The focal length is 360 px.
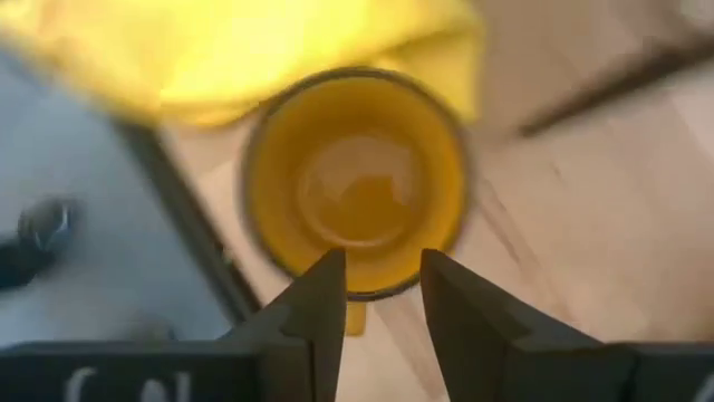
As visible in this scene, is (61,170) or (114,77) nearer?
(114,77)

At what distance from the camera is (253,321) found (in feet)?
0.197

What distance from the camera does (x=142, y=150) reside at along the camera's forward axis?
0.907ft

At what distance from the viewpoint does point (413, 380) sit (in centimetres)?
26.5

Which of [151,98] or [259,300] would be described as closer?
[151,98]

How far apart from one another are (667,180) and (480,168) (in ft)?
0.431

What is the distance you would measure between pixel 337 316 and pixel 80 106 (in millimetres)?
310

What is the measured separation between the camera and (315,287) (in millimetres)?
74

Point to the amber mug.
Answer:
(357, 183)

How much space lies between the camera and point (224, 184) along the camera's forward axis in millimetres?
273

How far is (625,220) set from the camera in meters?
0.255

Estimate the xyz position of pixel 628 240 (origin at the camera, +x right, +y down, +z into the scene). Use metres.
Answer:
(0.194, 0.028, 0.255)

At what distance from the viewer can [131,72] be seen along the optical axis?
23.9 cm

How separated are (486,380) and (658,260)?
0.262m

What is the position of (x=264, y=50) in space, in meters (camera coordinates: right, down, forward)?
(-0.063, -0.103, 0.247)

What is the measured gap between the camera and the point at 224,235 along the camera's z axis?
0.273 meters

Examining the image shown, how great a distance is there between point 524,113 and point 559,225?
3.31 inches

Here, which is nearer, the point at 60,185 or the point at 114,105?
the point at 114,105
